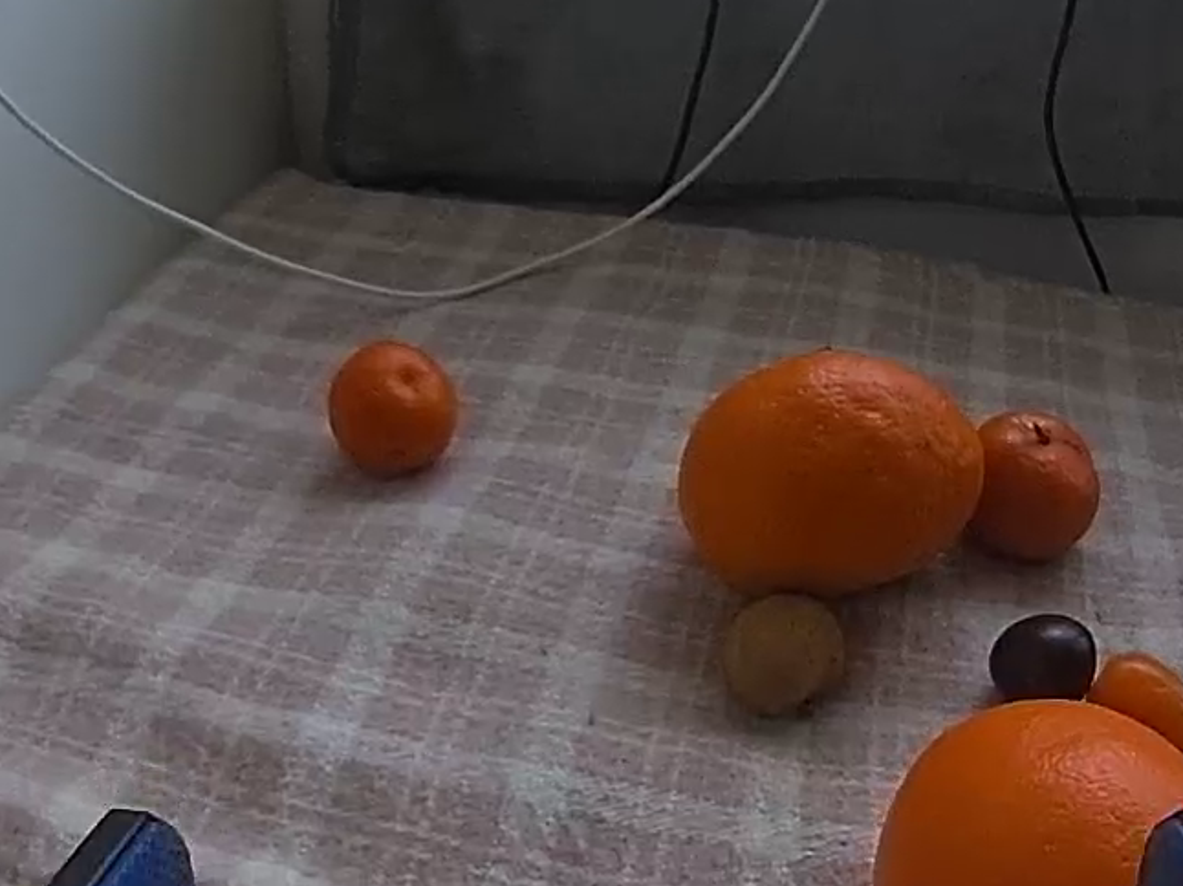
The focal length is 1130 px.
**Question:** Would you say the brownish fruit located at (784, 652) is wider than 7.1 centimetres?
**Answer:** nope

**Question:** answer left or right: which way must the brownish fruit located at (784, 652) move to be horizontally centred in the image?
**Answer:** left

